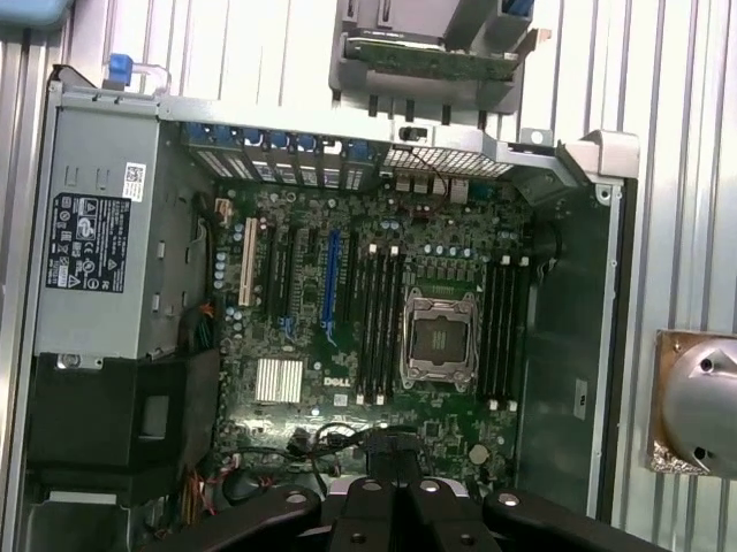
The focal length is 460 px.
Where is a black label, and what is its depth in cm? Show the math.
Location: (88, 244)
Endpoints: (84, 290), (92, 195)
Size in the image = sqrt((92 - 84)^2 + (290 - 195)^2) = 95 px
Physical size ≈ 6.4 cm
Depth = focal length * physical size / size in the image = 460 * 6.4 / 95 = 31.0 cm
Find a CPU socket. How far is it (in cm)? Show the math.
Location: (439, 336)
Endpoints: (437, 380), (442, 299)
Size in the image = sqrt((442 - 437)^2 + (380 - 299)^2) = 81 px
Physical size ≈ 8.3 cm
Depth = focal length * physical size / size in the image = 460 * 8.3 / 81 = 47.1 cm
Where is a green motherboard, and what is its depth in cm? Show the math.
Location: (372, 309)
Endpoints: (217, 310), (521, 335)
Size in the image = sqrt((521 - 217)^2 + (335 - 310)^2) = 305 px
Physical size ≈ 30.9 cm
Depth = focal length * physical size / size in the image = 460 * 30.9 / 305 = 46.6 cm
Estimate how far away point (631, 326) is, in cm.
50.7
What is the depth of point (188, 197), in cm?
38.2
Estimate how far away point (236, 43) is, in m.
0.475
